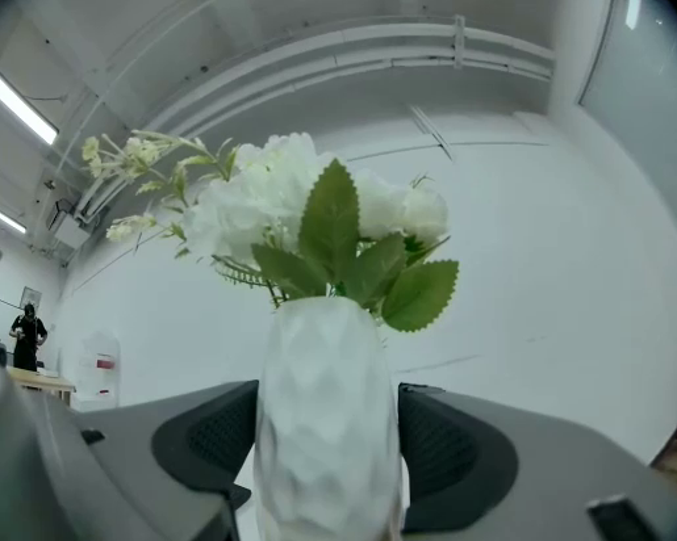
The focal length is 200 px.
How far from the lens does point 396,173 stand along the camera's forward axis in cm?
106.9

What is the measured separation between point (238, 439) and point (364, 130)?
178.6 cm

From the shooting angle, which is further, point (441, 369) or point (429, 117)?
point (429, 117)

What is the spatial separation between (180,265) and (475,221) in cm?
179.1

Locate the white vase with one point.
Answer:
(329, 453)

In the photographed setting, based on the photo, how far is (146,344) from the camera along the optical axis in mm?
954

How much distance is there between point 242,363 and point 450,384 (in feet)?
2.825

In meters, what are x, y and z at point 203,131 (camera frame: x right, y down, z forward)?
(-1.113, -1.199, 1.296)

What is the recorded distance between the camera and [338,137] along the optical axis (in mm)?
1410

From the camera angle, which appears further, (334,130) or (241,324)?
(334,130)

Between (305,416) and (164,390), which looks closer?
(305,416)

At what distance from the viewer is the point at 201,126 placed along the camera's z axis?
49.66 inches

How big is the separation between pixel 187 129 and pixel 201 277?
4.431 feet

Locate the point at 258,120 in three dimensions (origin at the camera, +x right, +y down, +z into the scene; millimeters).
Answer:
(-690, -1358, 1480)

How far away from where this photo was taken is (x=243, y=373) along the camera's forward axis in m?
0.759

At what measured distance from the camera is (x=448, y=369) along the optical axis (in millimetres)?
621

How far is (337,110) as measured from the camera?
157.8 centimetres

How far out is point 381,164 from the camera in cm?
112.4
